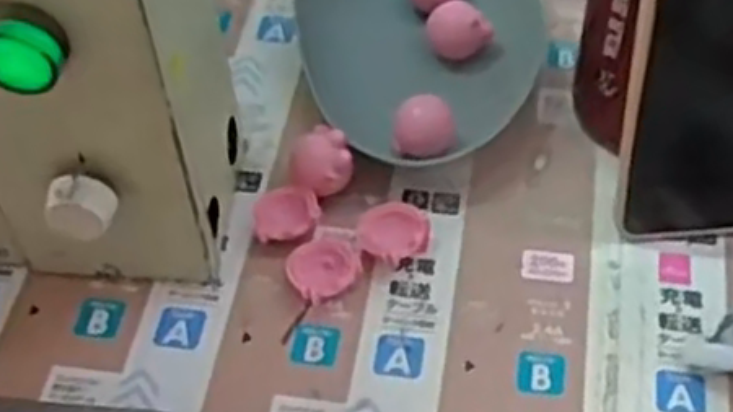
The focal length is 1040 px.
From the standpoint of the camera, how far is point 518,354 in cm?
43.5

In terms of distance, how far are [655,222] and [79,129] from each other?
0.866ft

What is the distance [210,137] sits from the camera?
0.46 meters

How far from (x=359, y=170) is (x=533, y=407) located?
14.3 cm

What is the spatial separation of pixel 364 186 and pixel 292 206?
0.04 meters

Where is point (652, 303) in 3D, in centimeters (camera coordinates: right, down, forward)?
(12.5, 4.3, 44.8)

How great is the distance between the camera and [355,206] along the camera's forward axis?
19.27 inches

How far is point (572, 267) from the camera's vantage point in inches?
18.14

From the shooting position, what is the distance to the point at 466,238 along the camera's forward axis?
0.47 meters

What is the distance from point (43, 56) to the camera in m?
0.35

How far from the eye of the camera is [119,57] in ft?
1.18

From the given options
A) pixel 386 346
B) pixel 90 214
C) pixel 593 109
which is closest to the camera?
pixel 90 214

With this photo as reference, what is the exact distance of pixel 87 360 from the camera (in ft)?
1.45

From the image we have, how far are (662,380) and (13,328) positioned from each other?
27.7cm

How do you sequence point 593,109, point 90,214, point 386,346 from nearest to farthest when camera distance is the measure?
point 90,214 → point 386,346 → point 593,109

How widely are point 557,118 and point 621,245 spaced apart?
0.08 meters

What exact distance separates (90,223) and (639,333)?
0.757ft

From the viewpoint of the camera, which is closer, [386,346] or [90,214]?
[90,214]

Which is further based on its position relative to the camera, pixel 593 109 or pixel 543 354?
pixel 593 109

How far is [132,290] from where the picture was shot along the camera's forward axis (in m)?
0.46

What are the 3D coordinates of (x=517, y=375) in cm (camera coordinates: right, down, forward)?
(6.3, 7.1, 43.0)

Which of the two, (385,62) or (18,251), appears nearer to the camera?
(18,251)

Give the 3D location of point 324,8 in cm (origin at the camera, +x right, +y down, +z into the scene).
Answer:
(-2.1, -9.9, 52.7)
